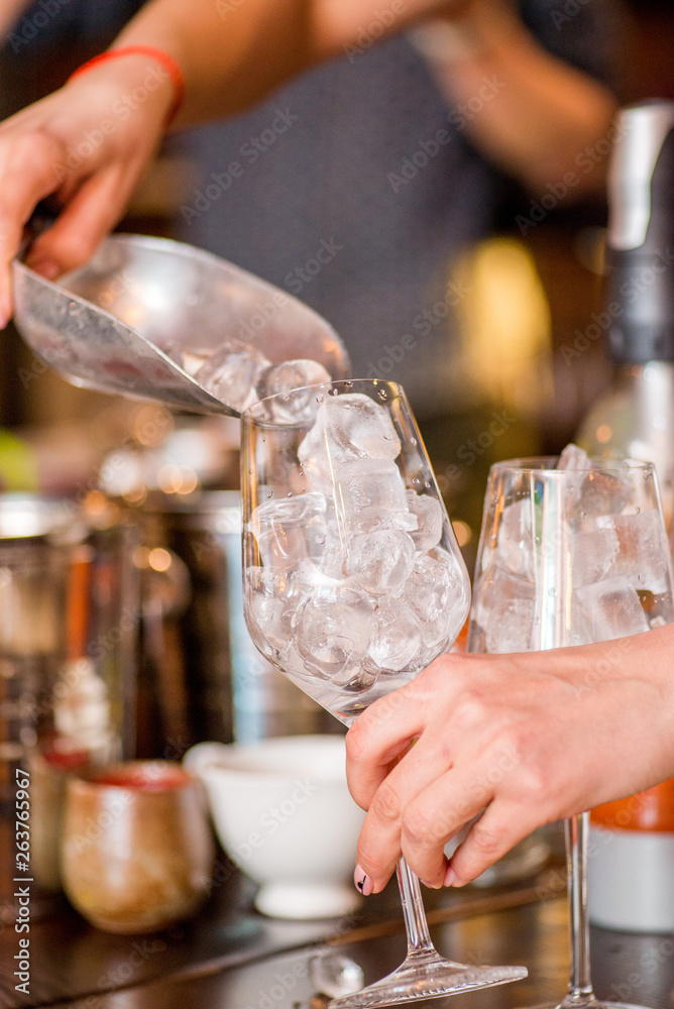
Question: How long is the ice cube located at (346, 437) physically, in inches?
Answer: around 1.4 inches

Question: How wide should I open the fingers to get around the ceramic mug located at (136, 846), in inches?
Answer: around 3.0 inches

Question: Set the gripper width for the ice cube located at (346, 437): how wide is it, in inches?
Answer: around 1.0 inches

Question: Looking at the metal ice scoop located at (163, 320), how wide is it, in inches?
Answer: around 2.9 inches

